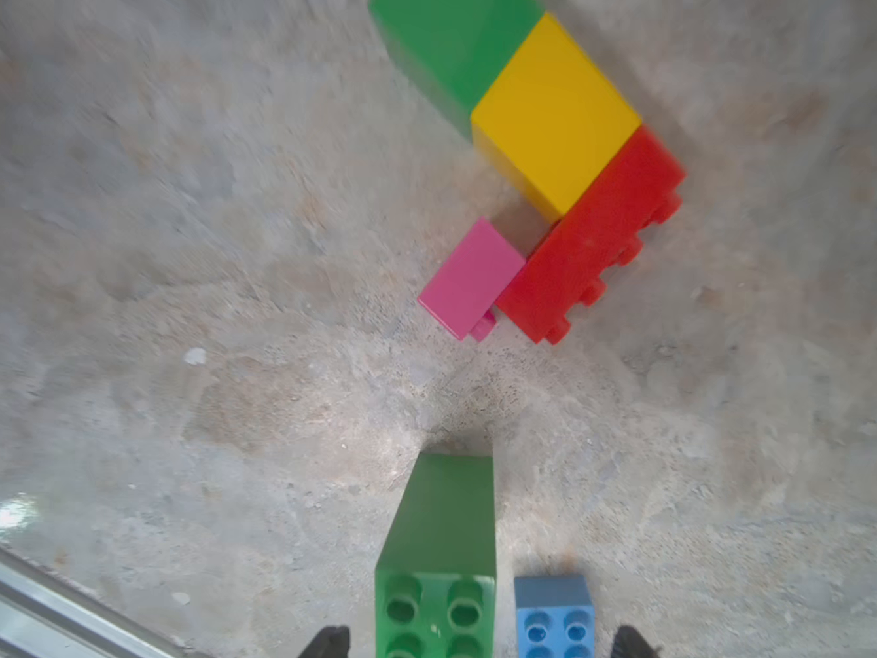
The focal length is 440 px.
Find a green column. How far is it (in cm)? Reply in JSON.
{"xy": [440, 522], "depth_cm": 13.6}
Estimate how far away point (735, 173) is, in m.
0.16
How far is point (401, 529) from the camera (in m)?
0.13
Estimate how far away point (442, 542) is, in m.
0.13
